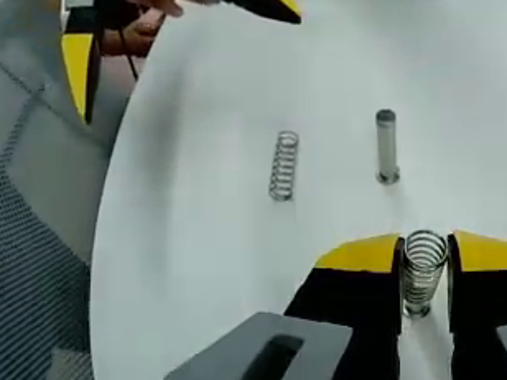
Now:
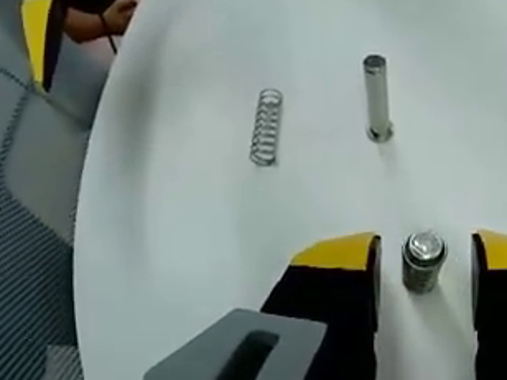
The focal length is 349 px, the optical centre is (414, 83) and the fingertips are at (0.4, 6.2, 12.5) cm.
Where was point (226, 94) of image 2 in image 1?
[246, 132]
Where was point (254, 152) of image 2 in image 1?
[272, 189]
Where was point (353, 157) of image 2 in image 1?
[362, 196]
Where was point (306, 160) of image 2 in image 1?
[320, 197]
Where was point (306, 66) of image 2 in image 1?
[322, 111]
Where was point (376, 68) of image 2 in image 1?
[387, 122]
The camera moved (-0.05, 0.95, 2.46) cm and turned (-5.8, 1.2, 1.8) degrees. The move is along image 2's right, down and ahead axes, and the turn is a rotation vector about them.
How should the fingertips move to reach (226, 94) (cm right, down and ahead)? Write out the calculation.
Same point in image 1: (246, 132)
Lens distortion: too large to triangulate
Depth by eye ≈ 23.0 cm
Right of the camera ≈ -13.8 cm
Down from the camera ≈ 0.8 cm
Offset = (right, down, depth) - fingertips = (-13.8, 0.8, 23.0) - (0.4, 6.2, 12.5) = (-14.2, -5.4, 10.5) cm
Is that point where the fingertips would close? no
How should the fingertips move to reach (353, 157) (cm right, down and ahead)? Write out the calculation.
Same point in image 1: (362, 196)
Lens distortion: small
With the camera's turn undone = (362, 196) rotated by (5.8, -1.2, -1.8) degrees = (359, 160)
Parallax in x = 359 - 353 = 6 px, too small to triangulate
Depth by eye ≈ 19.7 cm
Right of the camera = (x - centre x) × depth / focal length = (353 - 414) × 19.7 / 349 = -3.4 cm
Down from the camera = (y - centre y) × depth / focal length = (157 - 83) × 19.7 / 349 = 4.2 cm
Offset = (right, down, depth) - fingertips = (-3.4, 4.2, 19.7) - (0.4, 6.2, 12.5) = (-3.8, -2.0, 7.2) cm
Is that point where the fingertips would close? no
